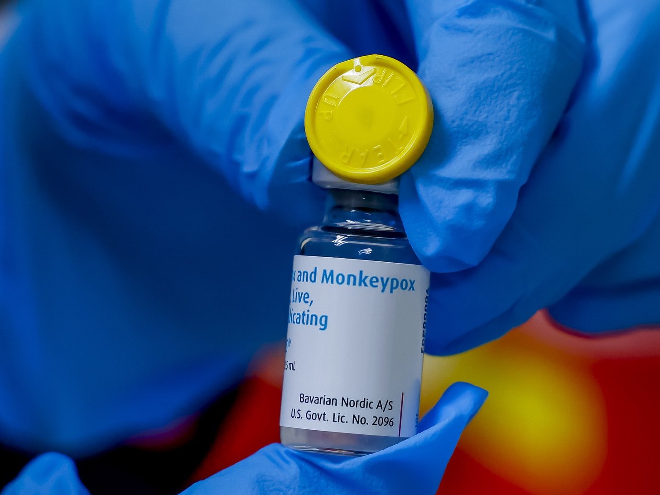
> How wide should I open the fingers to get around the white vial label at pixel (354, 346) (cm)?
approximately 2.0 centimetres
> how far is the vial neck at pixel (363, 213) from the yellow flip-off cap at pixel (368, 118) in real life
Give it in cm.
approximately 1.4 centimetres
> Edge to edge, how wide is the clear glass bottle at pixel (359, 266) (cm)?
approximately 1.5 centimetres
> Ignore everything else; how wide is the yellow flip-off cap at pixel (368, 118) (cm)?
approximately 1.5 centimetres
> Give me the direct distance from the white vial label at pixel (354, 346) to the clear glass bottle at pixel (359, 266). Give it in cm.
approximately 0.9 centimetres
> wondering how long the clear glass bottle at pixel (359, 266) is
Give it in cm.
approximately 4.6 centimetres
